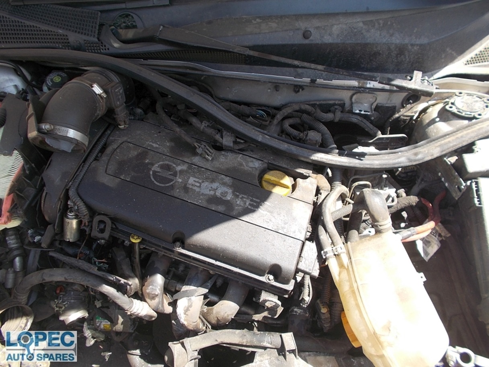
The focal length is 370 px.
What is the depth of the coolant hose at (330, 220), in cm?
72.5
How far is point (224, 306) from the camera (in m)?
0.708
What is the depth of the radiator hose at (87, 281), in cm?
78.8
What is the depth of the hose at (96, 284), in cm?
78.8
